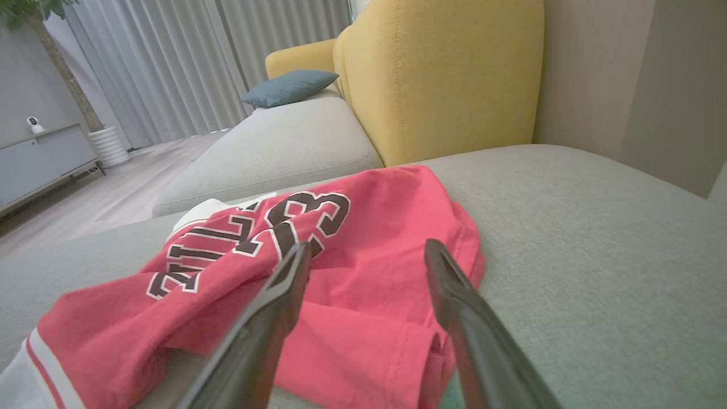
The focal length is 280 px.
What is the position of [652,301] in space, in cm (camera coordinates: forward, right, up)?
(17.2, 18.6, -4.8)

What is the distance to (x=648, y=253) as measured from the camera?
206 mm

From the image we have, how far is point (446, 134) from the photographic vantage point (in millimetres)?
551

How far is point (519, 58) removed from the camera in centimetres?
49.9

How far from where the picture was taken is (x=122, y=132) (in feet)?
10.958

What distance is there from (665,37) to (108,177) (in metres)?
3.428

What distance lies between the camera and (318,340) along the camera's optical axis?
6.87 inches

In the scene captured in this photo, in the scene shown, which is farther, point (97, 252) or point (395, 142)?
point (395, 142)

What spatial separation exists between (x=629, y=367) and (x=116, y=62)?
4568 mm

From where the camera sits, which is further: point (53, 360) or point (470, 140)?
point (470, 140)

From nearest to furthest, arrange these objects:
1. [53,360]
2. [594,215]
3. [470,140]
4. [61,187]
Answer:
1. [53,360]
2. [594,215]
3. [470,140]
4. [61,187]

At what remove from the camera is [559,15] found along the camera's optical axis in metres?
0.475

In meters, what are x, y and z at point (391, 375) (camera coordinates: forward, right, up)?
(0.136, 0.013, -0.073)

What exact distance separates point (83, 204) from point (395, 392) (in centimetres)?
266.4

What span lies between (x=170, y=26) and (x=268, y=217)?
4.022 metres

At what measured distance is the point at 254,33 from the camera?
3074 mm

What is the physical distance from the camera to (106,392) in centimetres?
16.0

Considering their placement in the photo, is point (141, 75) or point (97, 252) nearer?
point (97, 252)

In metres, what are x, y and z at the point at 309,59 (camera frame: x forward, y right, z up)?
(2.501, -0.496, 1.514)

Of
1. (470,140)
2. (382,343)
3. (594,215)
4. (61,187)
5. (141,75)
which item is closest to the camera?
(382,343)

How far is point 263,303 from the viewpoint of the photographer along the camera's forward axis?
8.3 cm

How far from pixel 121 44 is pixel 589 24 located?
14.171 ft

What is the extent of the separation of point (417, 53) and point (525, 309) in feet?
1.518
